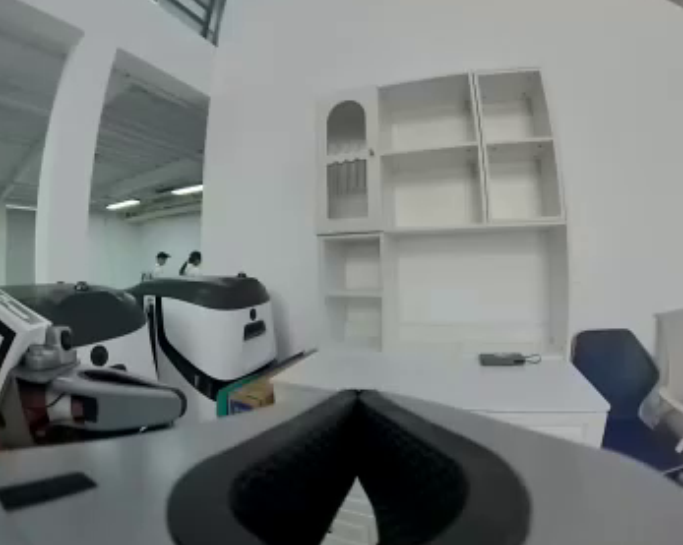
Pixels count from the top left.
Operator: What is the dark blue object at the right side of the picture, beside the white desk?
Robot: A blue chair
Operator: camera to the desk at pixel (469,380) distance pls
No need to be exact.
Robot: 35 inches, roughly.
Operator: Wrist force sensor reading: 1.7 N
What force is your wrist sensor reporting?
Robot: The wrist sensor is reporting a force of 1.7 N.
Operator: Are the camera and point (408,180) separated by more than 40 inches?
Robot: Yes.
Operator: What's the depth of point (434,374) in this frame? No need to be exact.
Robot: About 38 inches.
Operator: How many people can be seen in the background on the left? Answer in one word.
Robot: Two
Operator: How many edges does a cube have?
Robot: A cube has twelve edges.
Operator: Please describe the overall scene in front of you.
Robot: You are in a bright indoor space with white walls, facing a white desk with a hutch of mostly empty shelves. Large black-and-white machines stand on the left, with people farther back behind them, and a blue chair is on the right. Your dark gripper fingers are visible at the bottom of the view.
